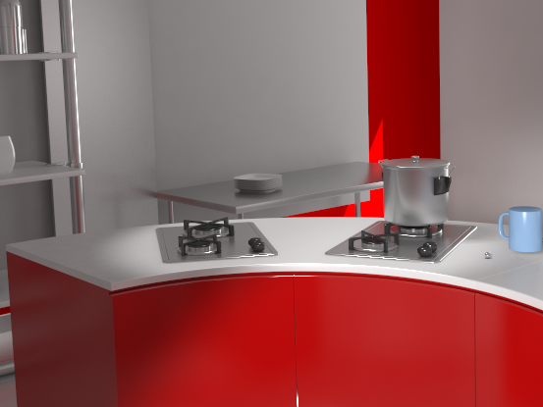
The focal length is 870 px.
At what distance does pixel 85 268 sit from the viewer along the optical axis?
219 cm

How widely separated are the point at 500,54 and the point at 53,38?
132 inches

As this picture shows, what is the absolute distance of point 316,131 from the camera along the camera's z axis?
5439 mm

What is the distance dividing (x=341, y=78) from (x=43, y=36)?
2081 millimetres

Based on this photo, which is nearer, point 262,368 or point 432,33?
point 262,368

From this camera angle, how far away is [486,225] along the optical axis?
257cm

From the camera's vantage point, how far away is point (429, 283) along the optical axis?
2064mm

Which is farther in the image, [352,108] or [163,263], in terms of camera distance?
[352,108]

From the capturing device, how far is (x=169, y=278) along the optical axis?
213cm

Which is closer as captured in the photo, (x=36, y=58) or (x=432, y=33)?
(x=36, y=58)

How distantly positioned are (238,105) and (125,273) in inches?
117

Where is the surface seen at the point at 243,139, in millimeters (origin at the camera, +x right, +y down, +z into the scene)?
(-166, -374, 5070)

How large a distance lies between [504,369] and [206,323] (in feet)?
2.35

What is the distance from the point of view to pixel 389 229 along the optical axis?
8.03 ft

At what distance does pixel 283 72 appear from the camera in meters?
5.21

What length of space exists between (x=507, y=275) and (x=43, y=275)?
119 centimetres

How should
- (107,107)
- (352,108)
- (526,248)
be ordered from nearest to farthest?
1. (526,248)
2. (107,107)
3. (352,108)

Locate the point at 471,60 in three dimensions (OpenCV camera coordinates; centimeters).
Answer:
(147, -105, 636)

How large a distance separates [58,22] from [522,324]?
3.00m

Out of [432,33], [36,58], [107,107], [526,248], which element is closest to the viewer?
[526,248]

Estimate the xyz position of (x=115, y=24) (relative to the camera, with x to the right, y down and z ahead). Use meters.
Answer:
(-0.79, -0.91, 4.37)

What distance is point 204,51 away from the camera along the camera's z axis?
190 inches

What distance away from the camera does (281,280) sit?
219 centimetres
